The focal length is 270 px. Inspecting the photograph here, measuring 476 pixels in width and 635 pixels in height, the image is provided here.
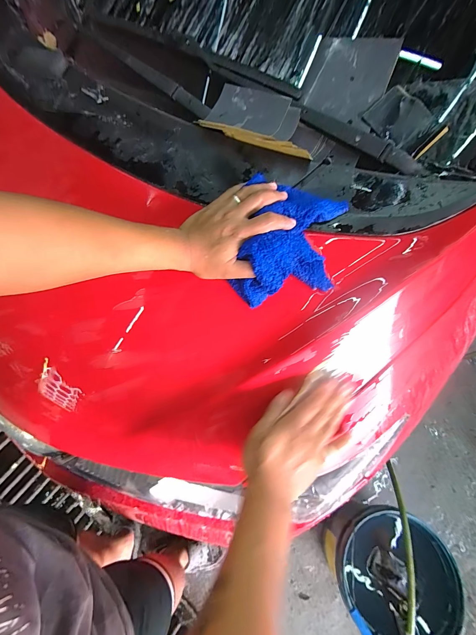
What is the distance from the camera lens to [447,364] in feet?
1.456

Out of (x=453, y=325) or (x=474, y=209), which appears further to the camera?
(x=453, y=325)

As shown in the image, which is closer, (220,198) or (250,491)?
(250,491)

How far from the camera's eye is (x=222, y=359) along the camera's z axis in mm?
408

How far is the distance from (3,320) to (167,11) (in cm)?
74.7

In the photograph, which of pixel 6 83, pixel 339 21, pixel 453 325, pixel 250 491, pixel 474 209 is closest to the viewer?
pixel 250 491

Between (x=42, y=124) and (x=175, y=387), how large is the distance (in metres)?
0.612

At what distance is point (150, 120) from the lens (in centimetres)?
50.7

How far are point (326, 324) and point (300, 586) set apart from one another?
3.616ft

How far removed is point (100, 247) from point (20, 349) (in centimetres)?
31.7

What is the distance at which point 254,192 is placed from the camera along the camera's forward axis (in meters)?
0.381

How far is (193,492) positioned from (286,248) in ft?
1.544

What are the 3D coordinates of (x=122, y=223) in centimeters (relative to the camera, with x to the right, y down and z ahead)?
(-13.6, -11.0, 32.1)

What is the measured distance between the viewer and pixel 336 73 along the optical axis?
477 mm

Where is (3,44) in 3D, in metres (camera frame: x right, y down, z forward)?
(-0.562, -0.653, 0.655)

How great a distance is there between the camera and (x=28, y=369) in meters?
0.468

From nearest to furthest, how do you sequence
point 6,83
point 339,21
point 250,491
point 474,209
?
point 250,491
point 474,209
point 339,21
point 6,83

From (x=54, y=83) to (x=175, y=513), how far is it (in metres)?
0.935

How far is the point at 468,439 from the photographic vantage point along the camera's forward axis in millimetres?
1179

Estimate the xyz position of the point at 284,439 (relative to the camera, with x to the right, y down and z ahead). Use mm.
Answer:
(58, 152, 342)

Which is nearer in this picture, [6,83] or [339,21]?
[339,21]

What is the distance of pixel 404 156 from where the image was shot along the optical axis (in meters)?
0.424

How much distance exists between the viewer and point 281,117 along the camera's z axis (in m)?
0.480
